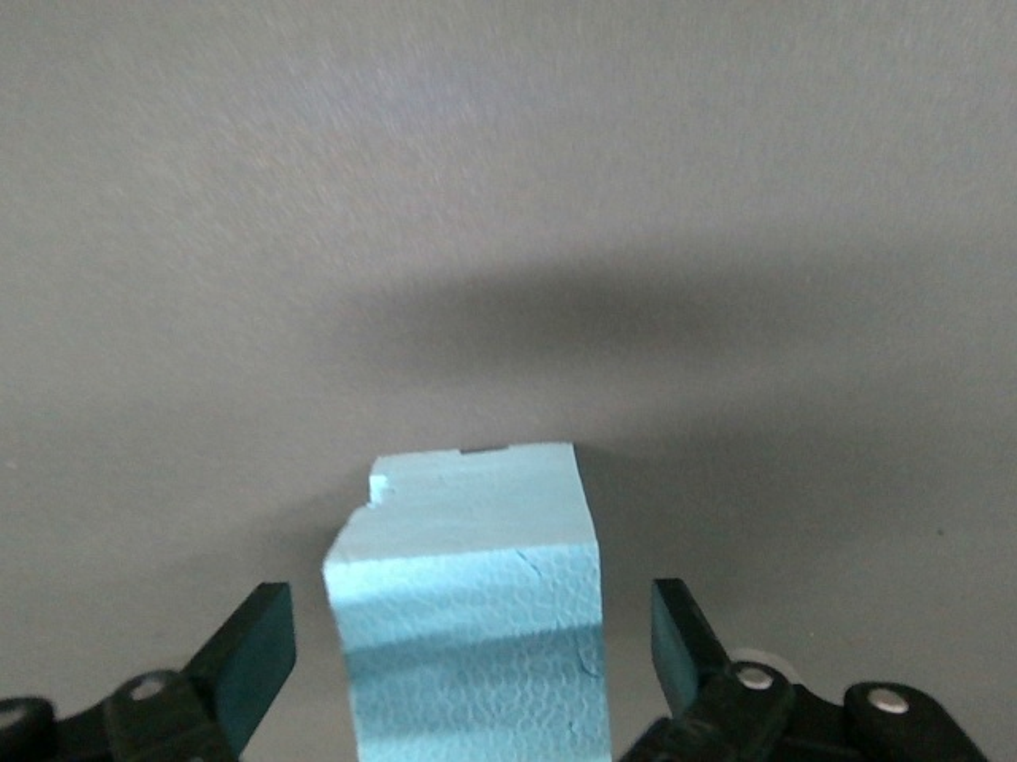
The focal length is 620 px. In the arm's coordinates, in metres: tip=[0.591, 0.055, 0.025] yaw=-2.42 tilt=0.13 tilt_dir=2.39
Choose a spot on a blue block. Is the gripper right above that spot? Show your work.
Blue block: pixel (469, 611)
Going straight down, the gripper lands at: (474, 620)
Gap right in the picture ≈ 0.001 m
Gap up in the picture ≈ 0.026 m
Picture right, in the arm's axes = (cos(yaw), sin(yaw)) = (cos(-2.42), sin(-2.42)) = (-0.751, -0.661)
Picture up, in the arm's axes = (-sin(yaw), cos(yaw)) = (0.661, -0.751)
Move = gap right × picture right + gap up × picture up = 0.001 × (-0.751, -0.661) + 0.026 × (0.661, -0.751) = (0.016, -0.020) m
Target = tip + move = (0.591, 0.055) + (0.016, -0.020) = (0.607, 0.035) m
Length of the move = √(0.016² + (-0.020)²) = 0.026 m
Lined up (within 0.02 m)? 0.026 ≥ 0.02, so no
